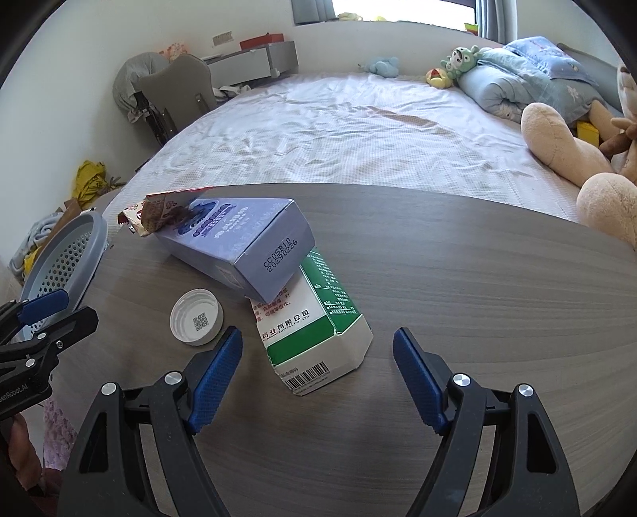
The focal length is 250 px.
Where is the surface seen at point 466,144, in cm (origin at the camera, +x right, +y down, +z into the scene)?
(36.3, -30.2, 46.9)

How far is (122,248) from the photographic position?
0.224 meters

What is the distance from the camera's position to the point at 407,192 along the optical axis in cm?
21.0

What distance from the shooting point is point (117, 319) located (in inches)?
6.43

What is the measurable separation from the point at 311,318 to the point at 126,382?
0.518 ft

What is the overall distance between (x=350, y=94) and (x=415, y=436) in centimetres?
101.2

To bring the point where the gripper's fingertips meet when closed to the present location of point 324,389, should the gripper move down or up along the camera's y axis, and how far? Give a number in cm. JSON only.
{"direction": "down", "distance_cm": 3.0}

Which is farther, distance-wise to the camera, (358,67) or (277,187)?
(358,67)

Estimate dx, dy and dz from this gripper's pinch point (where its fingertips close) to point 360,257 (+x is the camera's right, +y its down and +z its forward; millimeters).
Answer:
(28, -42, 43)

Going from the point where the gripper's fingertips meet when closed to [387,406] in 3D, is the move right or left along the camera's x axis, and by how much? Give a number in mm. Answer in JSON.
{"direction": "right", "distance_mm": 35}

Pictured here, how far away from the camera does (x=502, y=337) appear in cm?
11.9

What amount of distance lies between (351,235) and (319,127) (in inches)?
19.92

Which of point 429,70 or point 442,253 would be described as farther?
point 429,70

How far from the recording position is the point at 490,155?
0.436m

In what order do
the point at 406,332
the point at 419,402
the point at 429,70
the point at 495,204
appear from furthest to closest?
the point at 429,70 > the point at 495,204 > the point at 406,332 > the point at 419,402

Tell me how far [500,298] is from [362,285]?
10.2cm

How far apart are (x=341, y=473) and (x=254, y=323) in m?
0.105

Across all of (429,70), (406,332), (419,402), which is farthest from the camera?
(429,70)

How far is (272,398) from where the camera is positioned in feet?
0.395

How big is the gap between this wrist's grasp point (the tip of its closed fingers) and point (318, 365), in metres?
0.021

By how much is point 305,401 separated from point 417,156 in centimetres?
47.9

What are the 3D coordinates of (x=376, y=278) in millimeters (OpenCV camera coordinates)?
(38, 8, 160)

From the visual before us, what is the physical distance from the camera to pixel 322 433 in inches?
4.18

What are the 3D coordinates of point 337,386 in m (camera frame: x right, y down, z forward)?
(0.010, 0.065, 0.121)

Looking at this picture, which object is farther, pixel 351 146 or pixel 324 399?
pixel 351 146

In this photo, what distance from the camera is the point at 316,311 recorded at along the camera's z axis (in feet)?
0.385

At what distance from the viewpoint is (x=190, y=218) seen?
0.487 feet
